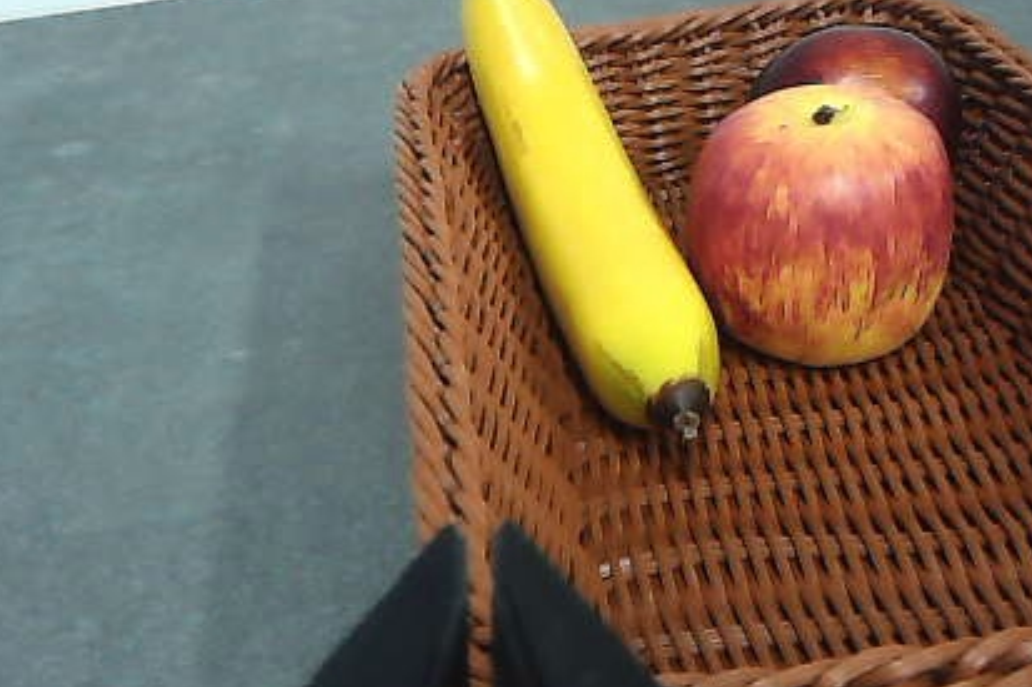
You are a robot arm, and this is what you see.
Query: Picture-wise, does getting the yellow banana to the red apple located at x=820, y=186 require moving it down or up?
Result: up
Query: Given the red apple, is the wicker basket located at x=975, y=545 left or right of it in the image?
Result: right
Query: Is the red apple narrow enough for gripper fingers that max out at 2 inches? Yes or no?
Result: no
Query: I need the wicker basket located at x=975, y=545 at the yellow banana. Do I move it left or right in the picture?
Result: left
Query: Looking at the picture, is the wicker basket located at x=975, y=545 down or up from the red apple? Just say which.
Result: down
